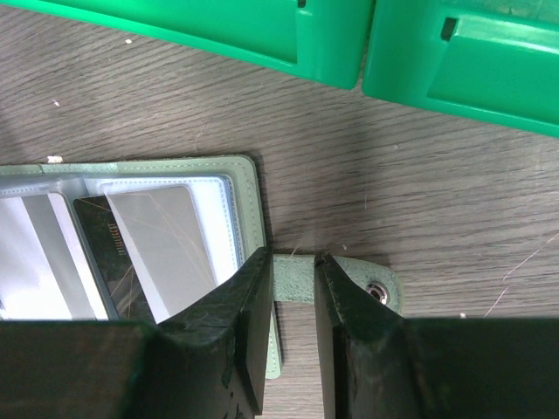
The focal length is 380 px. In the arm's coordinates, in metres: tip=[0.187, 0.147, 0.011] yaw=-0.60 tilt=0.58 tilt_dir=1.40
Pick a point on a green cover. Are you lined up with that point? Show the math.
Green cover: pixel (555, 67)
Where the gripper would land: (294, 254)
Offset right in the image ≈ 0.066 m
Offset up in the image ≈ 0.070 m
Image right, in the arm's axes = (cos(yaw), sin(yaw)) = (cos(-0.60), sin(-0.60)) = (0.825, -0.565)
Image up, in the arm's axes = (-sin(yaw), cos(yaw)) = (0.565, 0.825)
Move = offset right * image right + offset up * image up = 0.066 * (0.825, -0.565) + 0.070 * (0.565, 0.825) = (0.094, 0.020) m
Goal = tip + move = (0.187, 0.147) + (0.094, 0.020) = (0.281, 0.167) m
Length of the move = sqrt(0.094^2 + 0.020^2) = 0.096 m
Lined up (within 0.02 m)? 0.096 >= 0.02, so no
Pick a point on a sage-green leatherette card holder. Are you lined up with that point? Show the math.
Sage-green leatherette card holder: pixel (6, 187)
Where the gripper would land: (294, 254)
Offset right in the image ≈ -0.121 m
Offset up in the image ≈ 0.024 m
Image right, in the arm's axes = (cos(yaw), sin(yaw)) = (cos(-0.60), sin(-0.60)) = (0.825, -0.565)
Image up, in the arm's axes = (-sin(yaw), cos(yaw)) = (0.565, 0.825)
Move = offset right * image right + offset up * image up = -0.121 * (0.825, -0.565) + 0.024 * (0.565, 0.825) = (-0.086, 0.088) m
Goal = tip + move = (0.187, 0.147) + (-0.086, 0.088) = (0.101, 0.235) m
Length of the move = sqrt((-0.086)^2 + 0.088^2) = 0.123 m
Lined up (within 0.02 m)? 0.123 >= 0.02, so no
